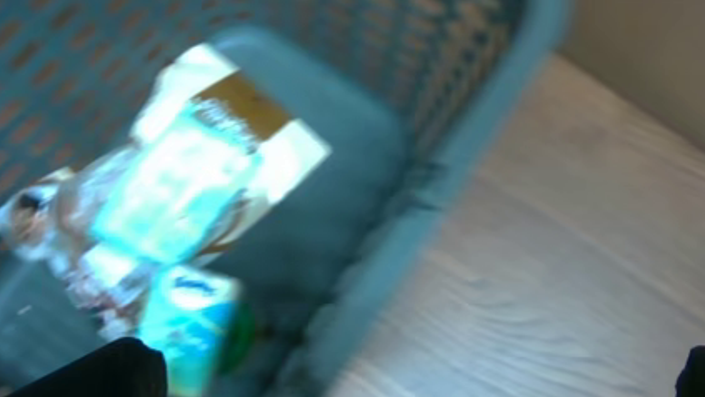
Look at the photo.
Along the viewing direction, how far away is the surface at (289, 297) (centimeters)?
46.9 cm
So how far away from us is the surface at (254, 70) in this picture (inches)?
20.4 in
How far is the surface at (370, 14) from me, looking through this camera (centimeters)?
40.1 cm
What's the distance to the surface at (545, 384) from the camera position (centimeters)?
48.1 cm
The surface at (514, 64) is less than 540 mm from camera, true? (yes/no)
Yes
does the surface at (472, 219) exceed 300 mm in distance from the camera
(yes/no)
Yes
